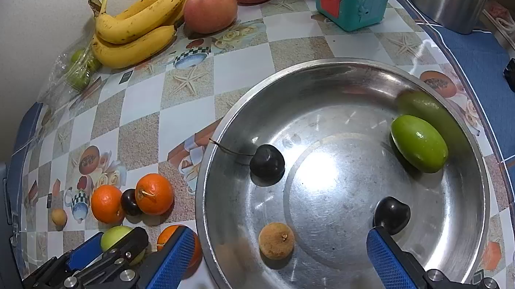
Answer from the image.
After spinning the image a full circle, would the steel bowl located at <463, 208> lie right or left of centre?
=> Right.
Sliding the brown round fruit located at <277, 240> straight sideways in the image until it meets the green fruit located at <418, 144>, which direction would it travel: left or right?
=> Right.
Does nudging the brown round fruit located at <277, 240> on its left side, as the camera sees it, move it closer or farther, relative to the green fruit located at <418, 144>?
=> Closer.
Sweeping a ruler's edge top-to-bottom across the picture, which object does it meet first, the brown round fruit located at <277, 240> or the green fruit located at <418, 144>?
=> The green fruit.
